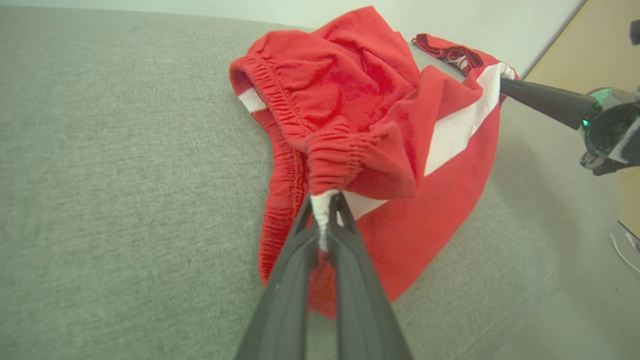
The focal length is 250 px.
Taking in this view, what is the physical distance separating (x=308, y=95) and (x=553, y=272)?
250mm

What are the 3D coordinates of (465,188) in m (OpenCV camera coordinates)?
(0.121, -0.002, 0.200)

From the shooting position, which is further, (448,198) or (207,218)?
(448,198)

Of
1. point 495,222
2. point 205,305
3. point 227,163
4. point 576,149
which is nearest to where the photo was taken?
point 205,305

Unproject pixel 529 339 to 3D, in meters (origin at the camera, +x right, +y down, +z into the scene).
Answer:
(0.140, 0.099, 0.153)

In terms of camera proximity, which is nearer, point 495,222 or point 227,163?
point 227,163

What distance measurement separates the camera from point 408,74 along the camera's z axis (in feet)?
0.687

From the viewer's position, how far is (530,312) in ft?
0.538

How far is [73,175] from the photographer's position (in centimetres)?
12.5

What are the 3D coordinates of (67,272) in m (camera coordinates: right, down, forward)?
(-0.114, 0.037, 0.102)

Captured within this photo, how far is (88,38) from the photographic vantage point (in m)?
0.201

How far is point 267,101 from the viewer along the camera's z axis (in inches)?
6.51

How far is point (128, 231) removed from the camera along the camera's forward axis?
4.67 inches

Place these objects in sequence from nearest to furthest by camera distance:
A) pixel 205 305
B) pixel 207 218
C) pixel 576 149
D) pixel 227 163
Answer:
pixel 205 305 → pixel 207 218 → pixel 227 163 → pixel 576 149

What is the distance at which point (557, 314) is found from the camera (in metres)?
0.172

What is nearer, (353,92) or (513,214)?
(353,92)

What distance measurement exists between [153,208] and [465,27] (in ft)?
3.222

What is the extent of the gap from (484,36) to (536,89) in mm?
822

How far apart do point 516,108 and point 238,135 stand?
45.3 cm

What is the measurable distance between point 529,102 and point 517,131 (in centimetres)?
15.1

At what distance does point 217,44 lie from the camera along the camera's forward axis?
0.245 m

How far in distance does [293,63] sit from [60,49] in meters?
0.194

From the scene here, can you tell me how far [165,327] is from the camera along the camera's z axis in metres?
0.101
